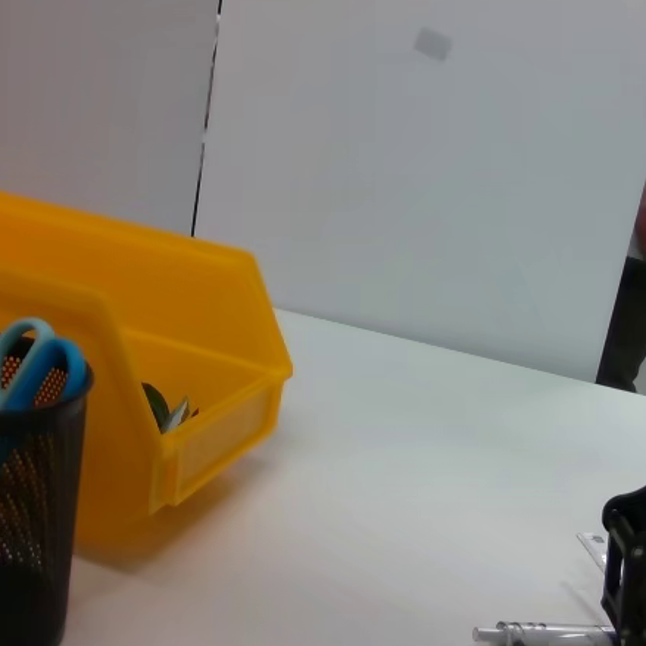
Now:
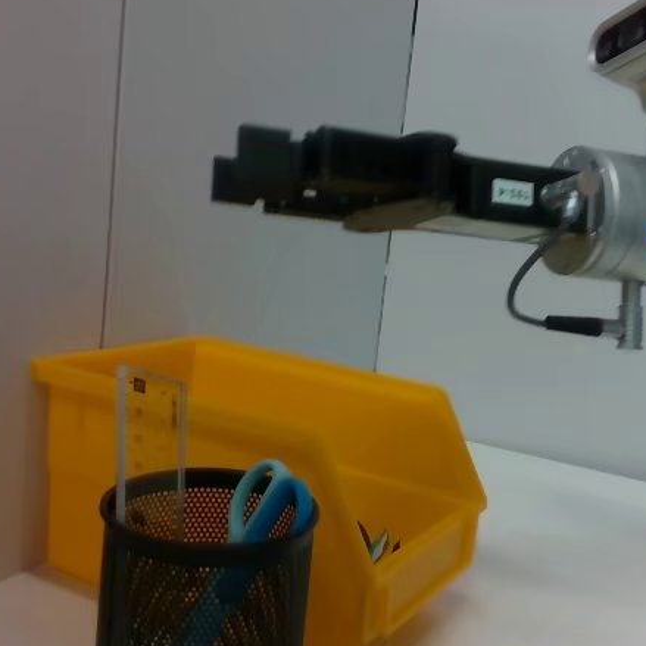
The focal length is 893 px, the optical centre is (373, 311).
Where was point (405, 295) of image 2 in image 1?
[219, 156]
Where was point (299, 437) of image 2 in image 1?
[80, 299]
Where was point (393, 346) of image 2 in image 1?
[207, 211]
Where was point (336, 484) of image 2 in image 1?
[122, 349]
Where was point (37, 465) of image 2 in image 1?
out of view
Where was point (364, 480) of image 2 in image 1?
[163, 347]
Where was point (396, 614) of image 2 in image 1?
[189, 481]
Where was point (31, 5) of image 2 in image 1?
out of view
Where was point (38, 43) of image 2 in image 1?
out of view
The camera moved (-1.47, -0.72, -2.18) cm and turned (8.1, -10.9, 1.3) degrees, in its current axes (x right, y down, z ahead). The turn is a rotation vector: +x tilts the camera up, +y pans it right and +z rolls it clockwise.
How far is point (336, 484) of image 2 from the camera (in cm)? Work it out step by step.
Same point in image 1: (122, 349)
Lens distortion: small
Without the rotation = (122, 349) rotated by (-8.1, 10.9, -1.3) degrees = (298, 478)
Shift in x = 298 − 336 = -38 px
Pixels from centre = 298 − 373 = -75 px
Depth = (focal length × move right − pixels from centre × move ahead) ÷ shift = (893 × (-1.47) − (-75) × (-2.18)) ÷ (-38) = (-1312.71 − 163.5) ÷ (-38) = -1476.21 ÷ (-38) = 38.8 cm
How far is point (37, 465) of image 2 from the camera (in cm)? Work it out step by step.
Same point in image 1: out of view, so can't triangulate
Estimated depth ≈ 49.2 cm
